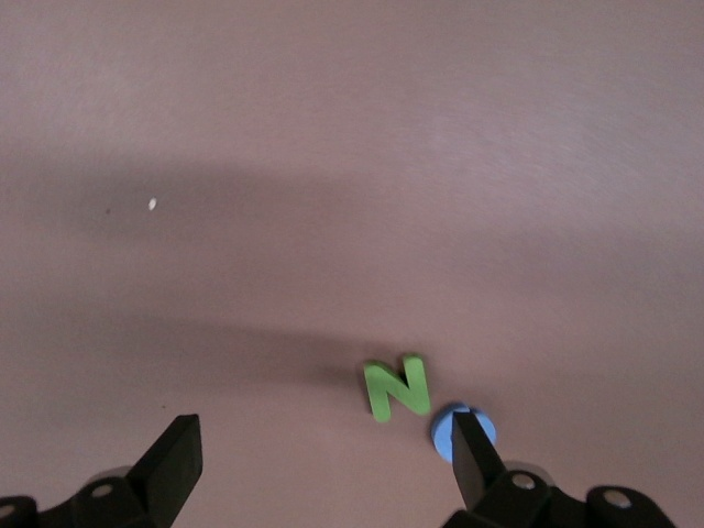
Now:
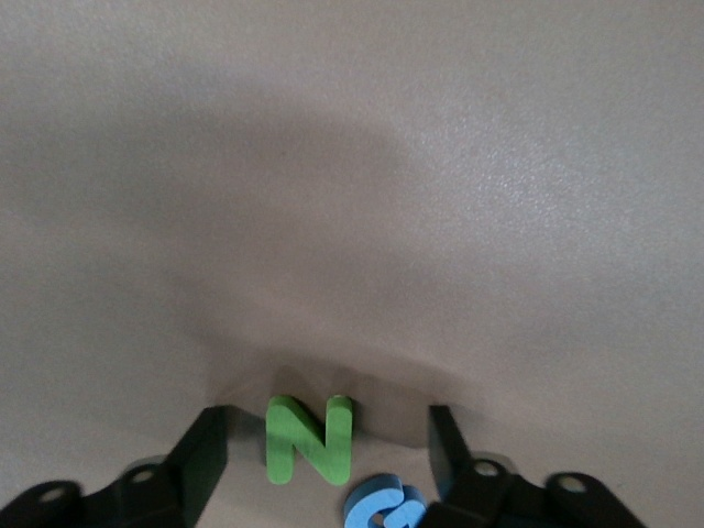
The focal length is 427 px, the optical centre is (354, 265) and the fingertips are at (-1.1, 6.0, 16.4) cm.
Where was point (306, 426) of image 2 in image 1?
[393, 377]
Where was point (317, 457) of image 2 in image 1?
[405, 397]
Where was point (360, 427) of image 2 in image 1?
[431, 371]
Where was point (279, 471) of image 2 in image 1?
[381, 411]
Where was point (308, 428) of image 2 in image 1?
[395, 378]
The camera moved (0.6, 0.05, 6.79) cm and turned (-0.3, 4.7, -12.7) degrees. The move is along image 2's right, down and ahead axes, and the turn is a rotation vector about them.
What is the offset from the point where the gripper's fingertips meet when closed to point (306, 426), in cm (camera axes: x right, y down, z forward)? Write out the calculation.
In image 1: (393, 377)
Lens distortion: small
Corrected for the turn = (393, 377) rotated by (0.3, -4.7, 12.7) degrees = (333, 376)
Parallax in y = 376 - 426 = -50 px
Pixels from centre = 376 - 265 = 111 px
Depth = (focal length × move down - pixels from centre × move ahead) / parallax = (427 × 0.05 - 111 × 6.79) / (-50) = (21.35 - 753.69) / (-50) = -732.34 / (-50) = 14.6 cm
Right of the camera = (x - centre x) × depth / focal length = (306 - 354) × 14.6 / 427 = -1.6 cm
Down from the camera = (y - centre y) × depth / focal length = (426 - 265) × 14.6 / 427 = 5.5 cm
Offset = (right, down, depth) - fingertips = (-1.6, 5.5, 14.6) - (-1.1, 6.0, 16.4) = (-0.5, -0.5, -1.8) cm
Is that point where the fingertips would close? yes
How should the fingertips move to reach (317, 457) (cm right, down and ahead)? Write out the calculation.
In image 1: (405, 397)
Lens distortion: small
Corrected for the turn = (405, 397) rotated by (0.3, -4.7, 12.7) degrees = (340, 398)
Parallax in y = 398 - 457 = -59 px
Pixels from centre = 398 - 265 = 133 px
Depth = (focal length × move down - pixels from centre × move ahead) / parallax = (427 × 0.05 - 133 × 6.79) / (-59) = (21.35 - 903.07) / (-59) = -881.72 / (-59) = 14.9 cm
Right of the camera = (x - centre x) × depth / focal length = (317 - 354) × 14.9 / 427 = -1.3 cm
Down from the camera = (y - centre y) × depth / focal length = (457 - 265) × 14.9 / 427 = 6.7 cm
Offset = (right, down, depth) - fingertips = (-1.3, 6.7, 14.9) - (-1.1, 6.0, 16.4) = (-0.2, 0.7, -1.5) cm
Is that point where the fingertips would close? yes
